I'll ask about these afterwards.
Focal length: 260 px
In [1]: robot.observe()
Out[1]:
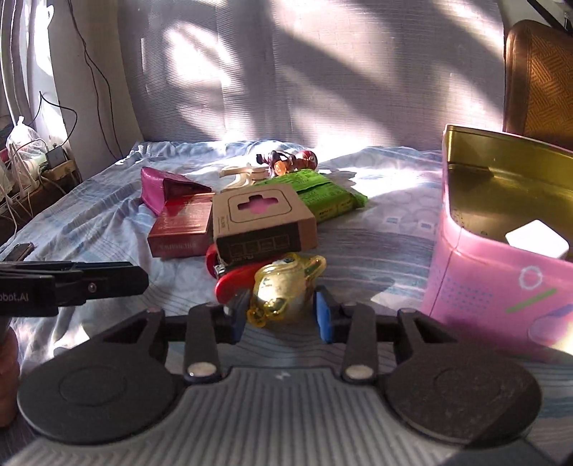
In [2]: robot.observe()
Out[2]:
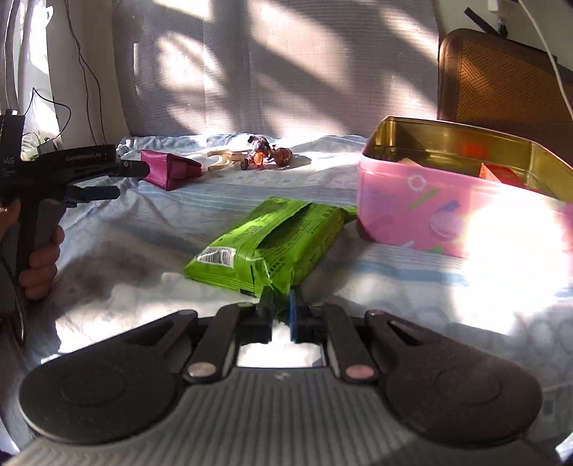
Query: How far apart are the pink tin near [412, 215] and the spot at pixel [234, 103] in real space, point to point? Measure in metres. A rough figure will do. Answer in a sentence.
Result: The actual distance between the pink tin near [412, 215] and the spot at pixel [234, 103] is close to 0.45 metres.
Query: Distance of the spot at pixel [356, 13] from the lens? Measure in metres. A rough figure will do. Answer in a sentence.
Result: From the look of it, the spot at pixel [356, 13] is 0.32 metres from the camera.
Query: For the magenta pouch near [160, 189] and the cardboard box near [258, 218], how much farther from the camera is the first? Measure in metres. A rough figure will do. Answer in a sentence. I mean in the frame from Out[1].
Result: The depth gap between the cardboard box near [258, 218] and the farther magenta pouch near [160, 189] is 0.10 metres.
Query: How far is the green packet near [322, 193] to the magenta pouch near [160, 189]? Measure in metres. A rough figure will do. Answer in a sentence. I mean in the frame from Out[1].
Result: As the crow flies, the green packet near [322, 193] to the magenta pouch near [160, 189] is 0.17 metres.
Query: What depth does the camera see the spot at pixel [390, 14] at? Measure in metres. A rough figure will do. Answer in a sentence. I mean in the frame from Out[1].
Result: The estimated depth of the spot at pixel [390, 14] from the camera is 0.25 metres.
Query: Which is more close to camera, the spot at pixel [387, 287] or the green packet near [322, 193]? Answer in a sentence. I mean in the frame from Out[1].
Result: The spot at pixel [387, 287] and the green packet near [322, 193] differ in depth, and the closer of them is the spot at pixel [387, 287].
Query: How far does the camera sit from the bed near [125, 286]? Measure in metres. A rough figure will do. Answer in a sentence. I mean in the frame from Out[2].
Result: Seen from the camera, the bed near [125, 286] lies at a depth of 0.19 metres.
